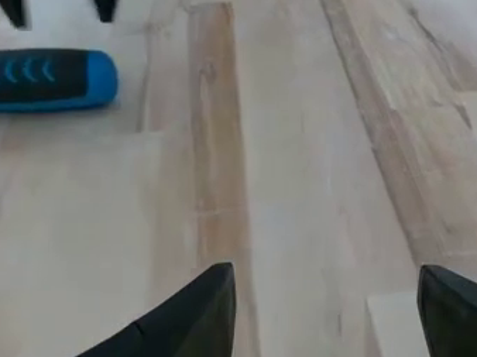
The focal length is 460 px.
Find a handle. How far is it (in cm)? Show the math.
Position in the image: (0, 79)
Edge pixels: (1, 51), (3, 110)
Size in pixels = sqrt((3 - 1)^2 + (110 - 51)^2) = 59 px
Real size ≈ 3.2 cm
Distance from the camera = focal length * real size / size in pixels = 460 * 3.2 / 59 = 24.9 cm
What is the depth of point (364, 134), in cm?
25.4
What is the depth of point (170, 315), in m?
0.08
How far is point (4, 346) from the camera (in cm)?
17.0
